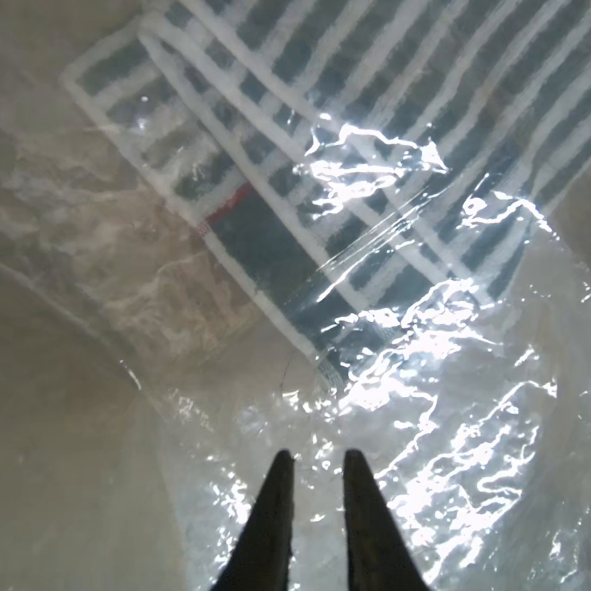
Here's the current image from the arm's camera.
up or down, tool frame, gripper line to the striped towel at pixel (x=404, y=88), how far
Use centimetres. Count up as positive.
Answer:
8.1
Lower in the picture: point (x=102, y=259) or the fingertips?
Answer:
the fingertips
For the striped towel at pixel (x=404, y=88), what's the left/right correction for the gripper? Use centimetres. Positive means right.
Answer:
3.3
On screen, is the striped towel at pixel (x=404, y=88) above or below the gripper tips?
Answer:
above
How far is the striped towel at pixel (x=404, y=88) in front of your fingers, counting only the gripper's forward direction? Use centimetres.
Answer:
10.0
